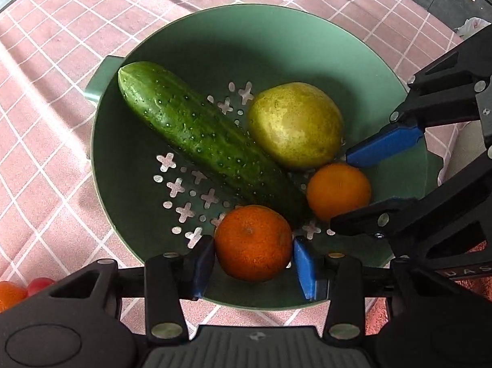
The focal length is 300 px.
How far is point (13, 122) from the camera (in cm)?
22.8
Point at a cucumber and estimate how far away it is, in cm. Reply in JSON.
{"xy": [191, 123], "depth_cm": 16.9}
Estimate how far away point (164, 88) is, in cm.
16.2
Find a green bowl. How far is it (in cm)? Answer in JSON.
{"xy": [231, 52], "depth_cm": 22.3}
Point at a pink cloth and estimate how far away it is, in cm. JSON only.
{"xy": [17, 212], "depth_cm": 20.0}
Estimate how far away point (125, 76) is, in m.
0.157
